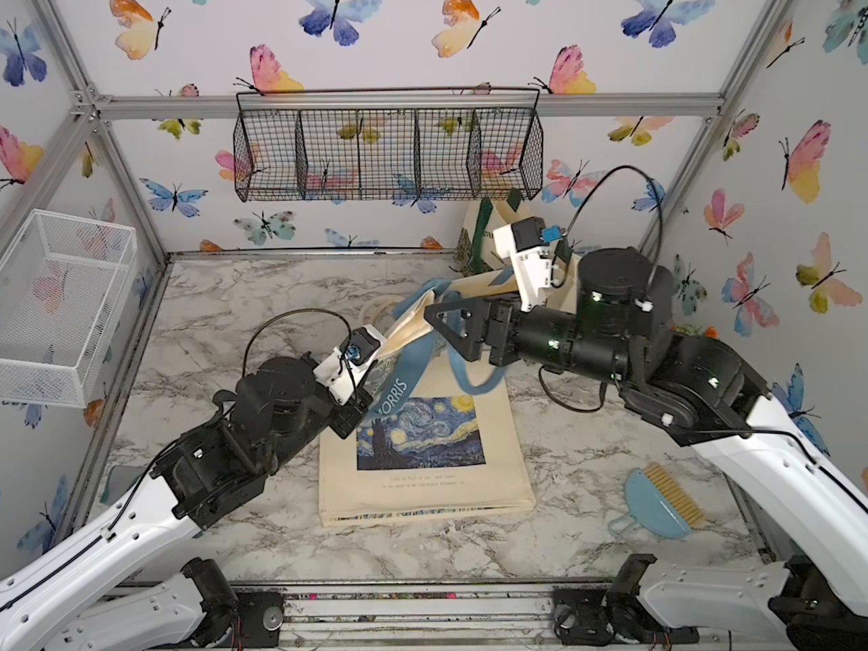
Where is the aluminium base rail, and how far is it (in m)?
(592, 618), 0.748 m
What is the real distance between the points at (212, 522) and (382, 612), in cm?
41.0
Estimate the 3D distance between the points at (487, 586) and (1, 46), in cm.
111.5
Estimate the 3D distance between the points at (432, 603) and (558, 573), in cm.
20.4
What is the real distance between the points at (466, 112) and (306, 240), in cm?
50.9
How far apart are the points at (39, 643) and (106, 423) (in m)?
0.653
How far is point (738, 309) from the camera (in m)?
0.950
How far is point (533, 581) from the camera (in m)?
0.802
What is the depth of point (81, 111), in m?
0.924
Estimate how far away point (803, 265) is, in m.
0.792
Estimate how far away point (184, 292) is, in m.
1.169
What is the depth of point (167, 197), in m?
1.140
